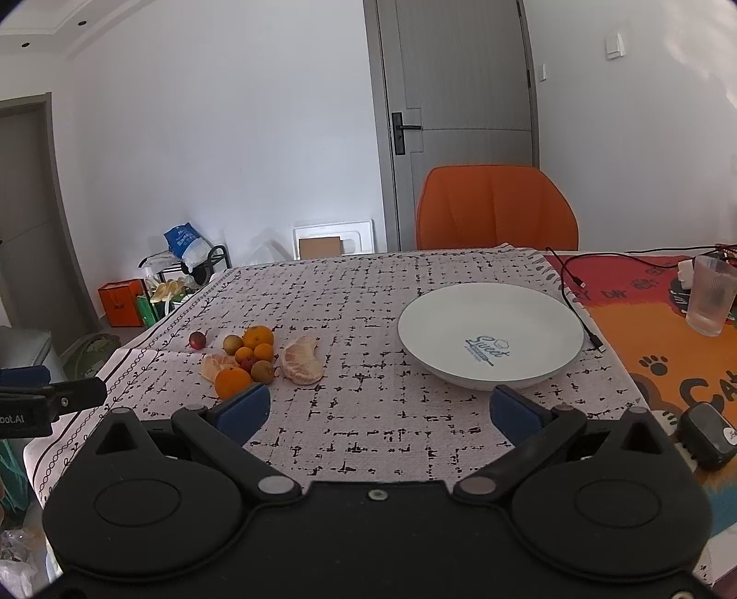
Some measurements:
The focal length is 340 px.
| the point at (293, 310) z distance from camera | 0.50 meters. |
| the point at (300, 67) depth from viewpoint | 1.51 meters. |
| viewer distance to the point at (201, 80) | 1.53 meters. |
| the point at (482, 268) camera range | 0.58 meters. |
